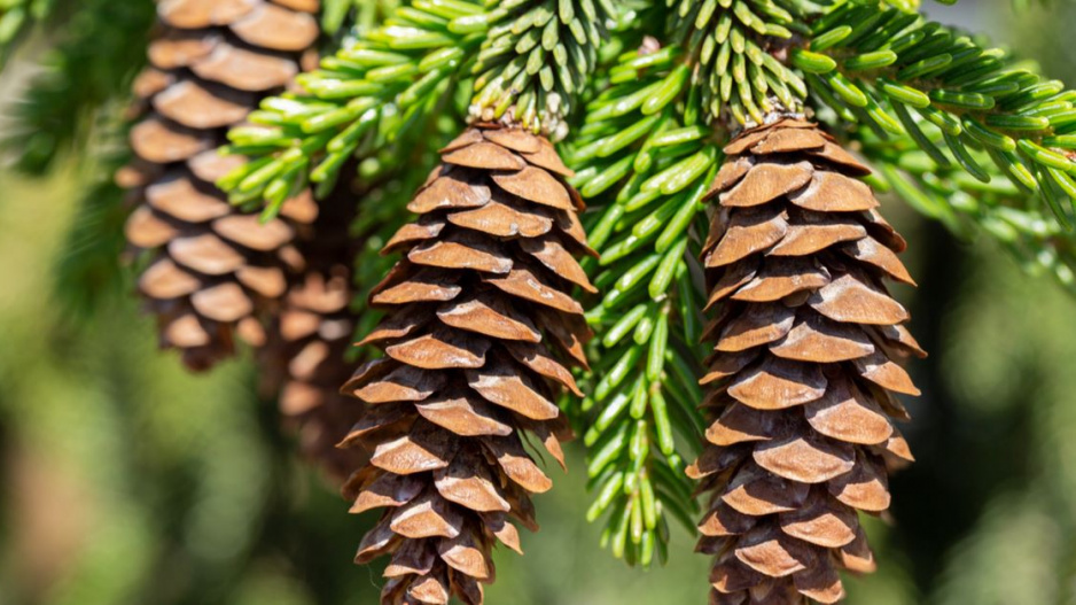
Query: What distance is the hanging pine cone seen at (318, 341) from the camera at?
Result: 9.0in, roughly.
